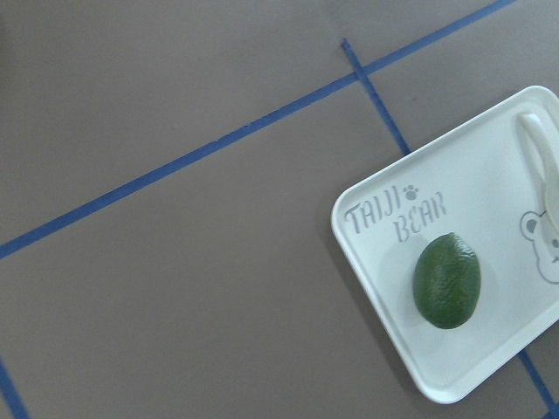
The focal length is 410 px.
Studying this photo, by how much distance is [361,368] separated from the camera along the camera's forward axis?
14.71 inches

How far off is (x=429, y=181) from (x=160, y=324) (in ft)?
0.962

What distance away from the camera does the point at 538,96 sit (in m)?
0.459

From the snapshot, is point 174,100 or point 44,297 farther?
point 174,100

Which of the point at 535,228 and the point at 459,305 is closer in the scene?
the point at 459,305

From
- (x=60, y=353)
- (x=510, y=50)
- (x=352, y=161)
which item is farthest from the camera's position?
(x=510, y=50)

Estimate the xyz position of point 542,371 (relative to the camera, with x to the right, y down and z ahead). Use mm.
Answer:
(268, 163, 412)

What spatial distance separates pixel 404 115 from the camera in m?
0.426

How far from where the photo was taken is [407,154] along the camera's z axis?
1.378 feet

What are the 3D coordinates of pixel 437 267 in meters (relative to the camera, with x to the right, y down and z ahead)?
(0.139, 0.049, 0.360)

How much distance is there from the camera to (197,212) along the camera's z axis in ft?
1.196

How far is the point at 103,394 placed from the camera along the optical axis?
32.6cm

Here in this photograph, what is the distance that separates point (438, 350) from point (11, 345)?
0.372 metres

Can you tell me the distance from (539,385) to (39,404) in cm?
46.1

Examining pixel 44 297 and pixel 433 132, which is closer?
pixel 44 297

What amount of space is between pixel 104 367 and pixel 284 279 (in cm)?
16.6

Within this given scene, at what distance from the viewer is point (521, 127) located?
1.485ft

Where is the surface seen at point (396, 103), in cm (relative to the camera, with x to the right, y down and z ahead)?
(12.2, -11.4, 42.6)

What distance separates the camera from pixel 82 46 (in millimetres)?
366

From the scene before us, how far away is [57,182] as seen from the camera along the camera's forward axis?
34.4cm

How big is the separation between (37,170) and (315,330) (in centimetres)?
27.8

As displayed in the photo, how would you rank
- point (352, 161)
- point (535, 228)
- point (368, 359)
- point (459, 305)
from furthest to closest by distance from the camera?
1. point (535, 228)
2. point (352, 161)
3. point (368, 359)
4. point (459, 305)

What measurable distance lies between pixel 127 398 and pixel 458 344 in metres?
0.306
